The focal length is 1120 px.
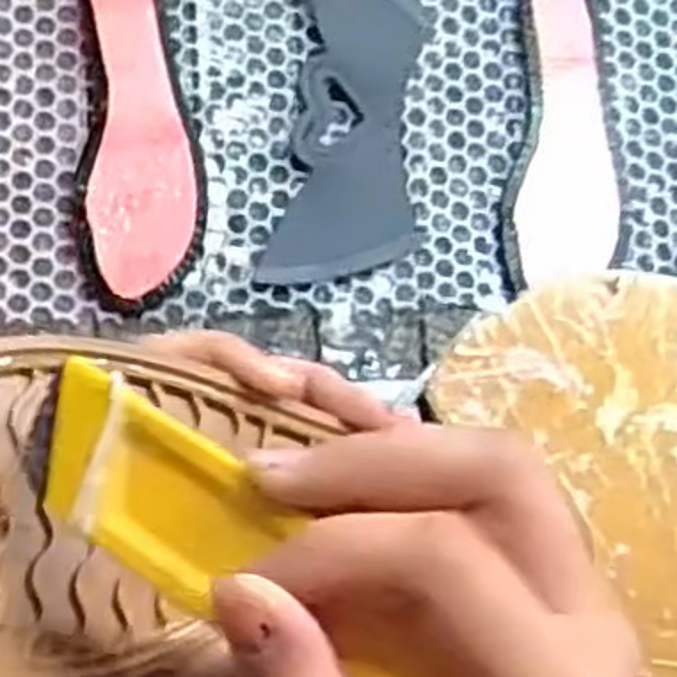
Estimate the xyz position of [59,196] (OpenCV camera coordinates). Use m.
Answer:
(-0.169, -0.086, 0.670)

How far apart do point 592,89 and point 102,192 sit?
31.8 centimetres

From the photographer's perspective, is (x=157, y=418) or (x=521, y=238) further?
(x=521, y=238)

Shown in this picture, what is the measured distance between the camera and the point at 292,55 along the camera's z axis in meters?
0.71

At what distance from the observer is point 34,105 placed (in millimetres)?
682

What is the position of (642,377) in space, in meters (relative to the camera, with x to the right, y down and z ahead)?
(0.161, 0.021, 0.605)

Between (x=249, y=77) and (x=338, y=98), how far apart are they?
5.7cm

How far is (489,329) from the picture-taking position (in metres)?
0.60

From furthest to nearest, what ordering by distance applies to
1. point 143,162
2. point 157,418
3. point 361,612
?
point 143,162
point 157,418
point 361,612

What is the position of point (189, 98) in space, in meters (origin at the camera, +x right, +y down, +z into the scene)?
(-0.093, -0.149, 0.694)

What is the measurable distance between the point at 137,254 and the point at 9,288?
0.08 meters

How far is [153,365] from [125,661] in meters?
0.08

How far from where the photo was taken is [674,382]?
1.994 feet

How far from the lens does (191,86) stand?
0.70m

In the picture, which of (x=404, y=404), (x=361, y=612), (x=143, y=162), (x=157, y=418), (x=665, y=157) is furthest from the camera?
(x=665, y=157)

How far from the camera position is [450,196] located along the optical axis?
71.6 centimetres

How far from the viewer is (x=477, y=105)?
2.393 feet

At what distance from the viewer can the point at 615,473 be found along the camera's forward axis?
593 mm

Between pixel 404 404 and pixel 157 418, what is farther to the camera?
pixel 404 404

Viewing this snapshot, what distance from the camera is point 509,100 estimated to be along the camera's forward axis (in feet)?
2.41

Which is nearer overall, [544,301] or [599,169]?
[544,301]

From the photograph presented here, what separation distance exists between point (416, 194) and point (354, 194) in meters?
0.04

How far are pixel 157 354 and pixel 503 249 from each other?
1.436 ft
